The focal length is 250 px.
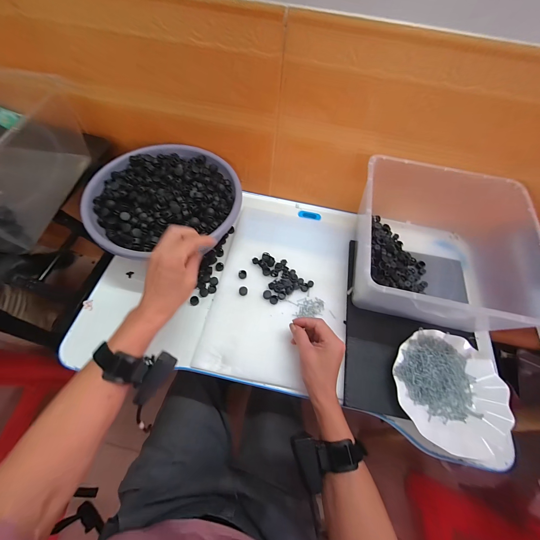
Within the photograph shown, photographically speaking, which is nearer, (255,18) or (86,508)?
(255,18)

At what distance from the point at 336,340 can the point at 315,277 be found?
0.170m

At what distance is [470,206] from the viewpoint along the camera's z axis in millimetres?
564

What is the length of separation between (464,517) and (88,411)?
991mm

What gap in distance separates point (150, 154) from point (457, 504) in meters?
1.222

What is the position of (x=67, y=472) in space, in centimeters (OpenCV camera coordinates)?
(-22.7, 22.6, 28.4)

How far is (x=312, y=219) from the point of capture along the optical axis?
0.635 meters

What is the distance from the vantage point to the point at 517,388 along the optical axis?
1.188 meters

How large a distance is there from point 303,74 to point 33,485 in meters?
0.644

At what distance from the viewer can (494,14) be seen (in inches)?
32.74

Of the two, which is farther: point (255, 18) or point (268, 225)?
point (268, 225)

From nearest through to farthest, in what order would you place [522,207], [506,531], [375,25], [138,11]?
[375,25] < [138,11] < [522,207] < [506,531]

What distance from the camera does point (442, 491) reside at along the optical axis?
0.763 meters

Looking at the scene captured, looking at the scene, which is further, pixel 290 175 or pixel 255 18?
pixel 290 175

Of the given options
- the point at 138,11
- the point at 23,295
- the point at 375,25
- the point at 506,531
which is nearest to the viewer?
the point at 375,25

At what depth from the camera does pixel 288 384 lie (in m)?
0.437

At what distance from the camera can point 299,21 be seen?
14.47 inches

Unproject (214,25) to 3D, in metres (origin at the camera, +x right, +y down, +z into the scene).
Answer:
(-0.085, -0.375, 0.389)

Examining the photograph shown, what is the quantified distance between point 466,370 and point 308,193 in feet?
1.591

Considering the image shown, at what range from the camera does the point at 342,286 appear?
0.538m

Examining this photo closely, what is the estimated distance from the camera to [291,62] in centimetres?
40.9

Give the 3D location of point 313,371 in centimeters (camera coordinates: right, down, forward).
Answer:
(6.8, 15.8, 39.2)

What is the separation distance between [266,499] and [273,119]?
2.231 ft
